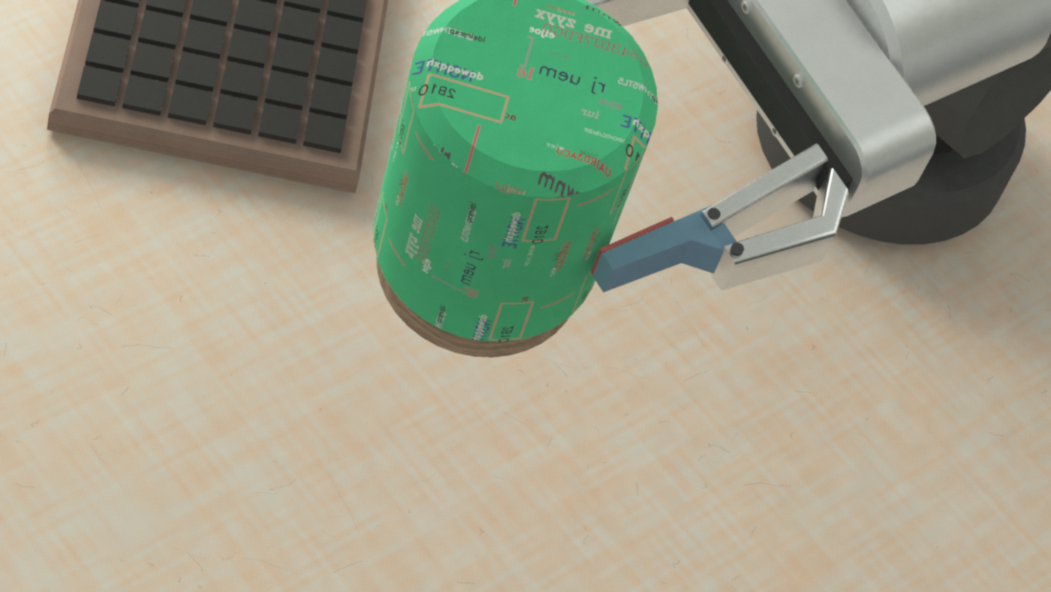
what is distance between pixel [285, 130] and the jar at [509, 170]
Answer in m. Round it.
About 0.30 metres.
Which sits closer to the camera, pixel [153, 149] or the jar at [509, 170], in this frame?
The jar at [509, 170].
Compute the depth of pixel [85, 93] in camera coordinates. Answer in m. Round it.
About 1.17 metres.
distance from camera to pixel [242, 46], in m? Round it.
About 1.21 metres.
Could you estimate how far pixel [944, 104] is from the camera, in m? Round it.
About 1.17 metres.
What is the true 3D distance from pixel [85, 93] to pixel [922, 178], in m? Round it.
About 0.36 metres.
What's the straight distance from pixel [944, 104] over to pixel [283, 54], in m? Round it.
About 0.28 metres.
